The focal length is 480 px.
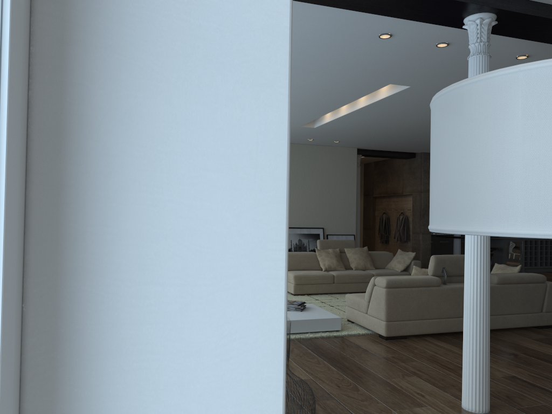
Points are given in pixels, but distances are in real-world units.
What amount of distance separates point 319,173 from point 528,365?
22.1ft

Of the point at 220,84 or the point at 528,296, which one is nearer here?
the point at 220,84

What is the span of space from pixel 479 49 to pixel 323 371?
2950 mm

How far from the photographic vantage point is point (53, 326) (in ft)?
1.85

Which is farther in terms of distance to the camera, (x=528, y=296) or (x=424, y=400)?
(x=528, y=296)

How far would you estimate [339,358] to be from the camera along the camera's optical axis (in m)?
4.69

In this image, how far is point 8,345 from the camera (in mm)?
480

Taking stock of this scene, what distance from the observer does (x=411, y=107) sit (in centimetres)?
690

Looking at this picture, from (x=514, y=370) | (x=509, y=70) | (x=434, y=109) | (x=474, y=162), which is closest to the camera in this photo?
(x=509, y=70)

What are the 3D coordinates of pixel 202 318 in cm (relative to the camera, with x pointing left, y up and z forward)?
(9, -15, 62)

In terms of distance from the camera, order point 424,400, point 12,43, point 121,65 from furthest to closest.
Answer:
point 424,400, point 121,65, point 12,43

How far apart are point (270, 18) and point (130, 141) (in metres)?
0.25

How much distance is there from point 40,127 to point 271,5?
34 cm

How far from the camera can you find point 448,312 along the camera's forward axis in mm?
5650

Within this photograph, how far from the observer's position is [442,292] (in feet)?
18.5

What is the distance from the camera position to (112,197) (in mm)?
588

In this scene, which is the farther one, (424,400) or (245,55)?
(424,400)

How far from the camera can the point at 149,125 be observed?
1.97ft

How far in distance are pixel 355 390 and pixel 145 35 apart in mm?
3741

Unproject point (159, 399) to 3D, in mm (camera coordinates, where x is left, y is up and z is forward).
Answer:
(147, -242, 602)

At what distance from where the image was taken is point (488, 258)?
3477 mm

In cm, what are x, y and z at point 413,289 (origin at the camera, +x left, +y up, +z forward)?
(-159, -95, 551)

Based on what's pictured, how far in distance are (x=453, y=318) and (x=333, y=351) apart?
5.50 feet
